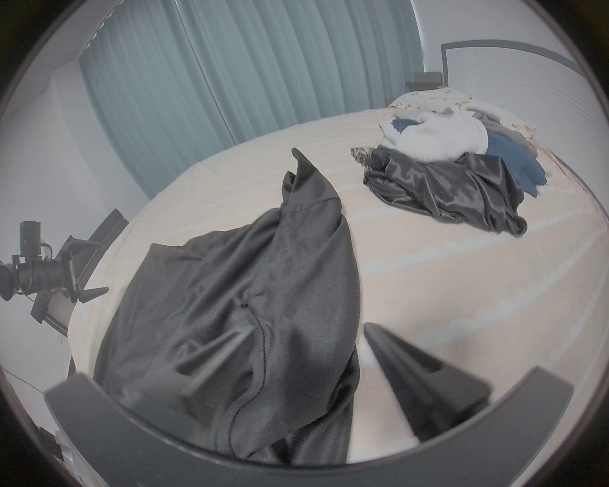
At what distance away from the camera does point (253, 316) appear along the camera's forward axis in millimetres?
144

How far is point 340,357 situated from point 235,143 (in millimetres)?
1703

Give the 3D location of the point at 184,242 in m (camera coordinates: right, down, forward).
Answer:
(-0.245, -0.003, 0.291)

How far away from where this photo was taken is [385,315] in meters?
0.121

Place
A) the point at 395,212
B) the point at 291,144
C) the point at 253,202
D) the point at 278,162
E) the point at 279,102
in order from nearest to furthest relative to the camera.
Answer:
1. the point at 395,212
2. the point at 253,202
3. the point at 278,162
4. the point at 291,144
5. the point at 279,102

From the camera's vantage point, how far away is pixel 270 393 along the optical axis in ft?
0.308

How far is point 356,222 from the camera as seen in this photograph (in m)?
0.200

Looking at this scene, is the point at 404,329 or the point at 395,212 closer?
the point at 404,329

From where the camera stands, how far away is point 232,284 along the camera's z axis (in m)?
0.171

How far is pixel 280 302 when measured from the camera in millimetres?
144

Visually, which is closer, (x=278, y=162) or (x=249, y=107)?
(x=278, y=162)

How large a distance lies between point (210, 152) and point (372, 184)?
5.704 ft

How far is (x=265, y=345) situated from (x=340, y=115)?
43.55 inches

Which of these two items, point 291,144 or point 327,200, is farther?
point 291,144

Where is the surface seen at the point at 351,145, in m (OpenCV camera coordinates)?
(0.127, -0.260, 0.389)

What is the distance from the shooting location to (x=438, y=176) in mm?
162

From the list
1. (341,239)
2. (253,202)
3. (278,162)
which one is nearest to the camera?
(341,239)

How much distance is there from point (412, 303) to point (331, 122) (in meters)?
0.862

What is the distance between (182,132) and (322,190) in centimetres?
184.8

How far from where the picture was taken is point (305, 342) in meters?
0.113

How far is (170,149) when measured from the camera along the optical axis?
1.300 m

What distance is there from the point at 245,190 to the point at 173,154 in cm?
181.4

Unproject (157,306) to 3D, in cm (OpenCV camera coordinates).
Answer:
(-22.5, 9.6, 19.0)
